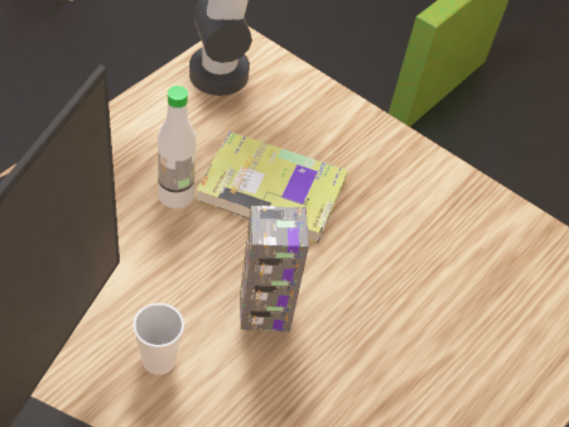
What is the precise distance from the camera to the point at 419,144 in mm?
1538

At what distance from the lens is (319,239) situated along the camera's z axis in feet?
4.534

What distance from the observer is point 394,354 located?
4.158 feet

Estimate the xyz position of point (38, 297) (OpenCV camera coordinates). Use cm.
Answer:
(-27.2, 9.3, 92.2)

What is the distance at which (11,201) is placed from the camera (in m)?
0.779

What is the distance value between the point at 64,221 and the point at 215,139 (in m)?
0.608

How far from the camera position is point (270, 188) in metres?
1.403

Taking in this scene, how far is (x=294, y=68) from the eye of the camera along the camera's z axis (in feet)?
5.348

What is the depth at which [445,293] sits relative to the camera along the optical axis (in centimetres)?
134.5

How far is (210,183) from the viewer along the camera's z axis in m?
1.396

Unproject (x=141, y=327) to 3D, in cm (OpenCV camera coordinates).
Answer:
(-19.7, 15.9, 117.1)

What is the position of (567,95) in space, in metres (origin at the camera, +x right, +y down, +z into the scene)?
(0.863, -0.363, 2.750)

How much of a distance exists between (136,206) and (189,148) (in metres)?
0.160

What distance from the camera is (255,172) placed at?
1.422 metres
